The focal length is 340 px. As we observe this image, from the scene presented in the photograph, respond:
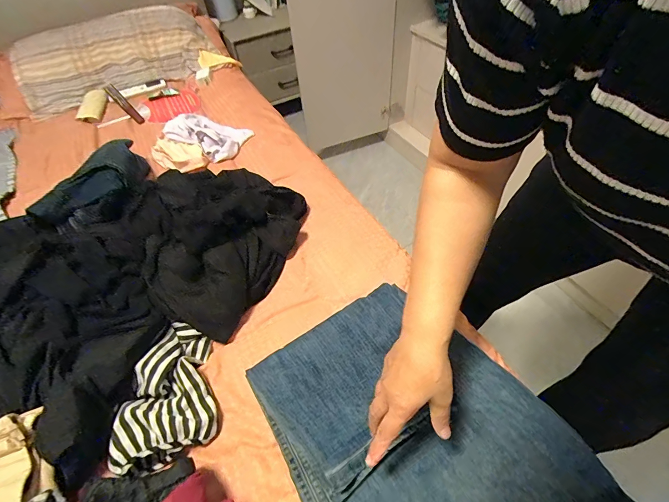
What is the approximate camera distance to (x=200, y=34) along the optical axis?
1.38 metres

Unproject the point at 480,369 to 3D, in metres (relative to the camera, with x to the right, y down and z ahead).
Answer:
(0.206, 0.167, 0.484)

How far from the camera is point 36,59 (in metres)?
1.42

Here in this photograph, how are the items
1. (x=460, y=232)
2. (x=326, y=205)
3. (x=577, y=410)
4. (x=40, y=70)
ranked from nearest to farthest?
(x=460, y=232) < (x=577, y=410) < (x=326, y=205) < (x=40, y=70)

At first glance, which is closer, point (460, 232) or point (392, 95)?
point (460, 232)

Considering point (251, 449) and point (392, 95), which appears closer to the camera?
point (251, 449)

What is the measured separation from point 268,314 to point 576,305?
1046mm

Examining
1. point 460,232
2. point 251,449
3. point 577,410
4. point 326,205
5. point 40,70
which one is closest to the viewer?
point 460,232

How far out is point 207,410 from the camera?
1.643 feet

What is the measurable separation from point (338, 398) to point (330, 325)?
0.346 ft

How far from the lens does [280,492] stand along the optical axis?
17.91 inches

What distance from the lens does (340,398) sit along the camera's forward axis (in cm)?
48.4

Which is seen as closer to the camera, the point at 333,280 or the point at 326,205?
the point at 333,280

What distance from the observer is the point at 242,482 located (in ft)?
1.51

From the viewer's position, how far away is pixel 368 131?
168.8cm

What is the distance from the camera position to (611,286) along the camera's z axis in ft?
3.56

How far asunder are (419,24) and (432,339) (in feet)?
4.82

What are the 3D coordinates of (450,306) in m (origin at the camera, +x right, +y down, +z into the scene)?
(0.123, 0.059, 0.363)

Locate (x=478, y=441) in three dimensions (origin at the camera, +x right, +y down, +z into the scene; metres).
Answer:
(0.189, 0.250, 0.450)

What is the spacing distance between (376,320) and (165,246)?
1.274ft

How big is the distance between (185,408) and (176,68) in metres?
1.30

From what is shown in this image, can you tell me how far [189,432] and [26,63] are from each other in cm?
176.6

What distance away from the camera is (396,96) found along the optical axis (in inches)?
63.56
